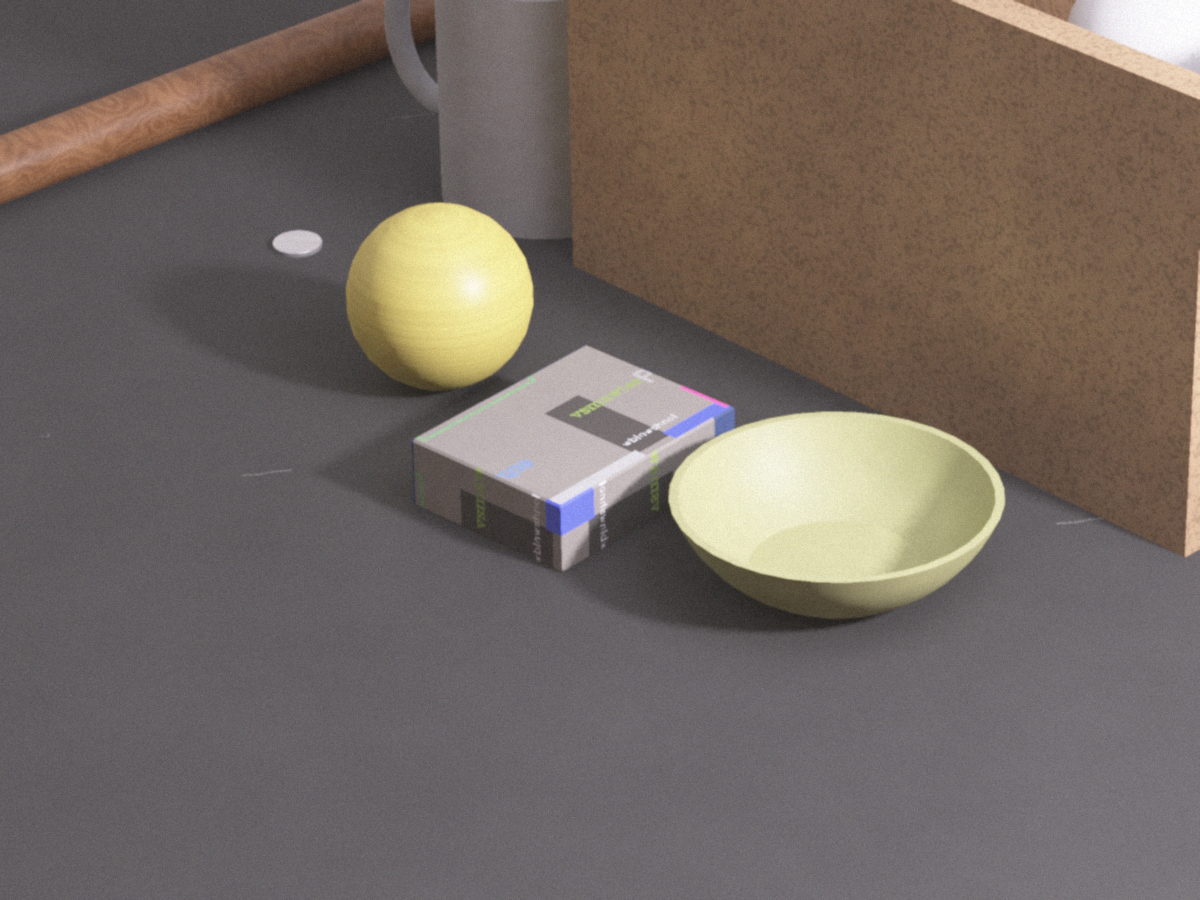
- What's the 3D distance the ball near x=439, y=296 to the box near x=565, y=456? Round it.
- 0.1 m
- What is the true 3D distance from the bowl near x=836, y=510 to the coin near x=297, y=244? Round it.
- 0.3 m
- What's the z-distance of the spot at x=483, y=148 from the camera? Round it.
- 1.8 m
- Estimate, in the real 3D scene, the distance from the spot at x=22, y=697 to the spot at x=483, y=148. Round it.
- 0.4 m
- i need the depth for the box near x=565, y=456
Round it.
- 1.7 m
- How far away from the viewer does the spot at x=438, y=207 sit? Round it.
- 1.7 m
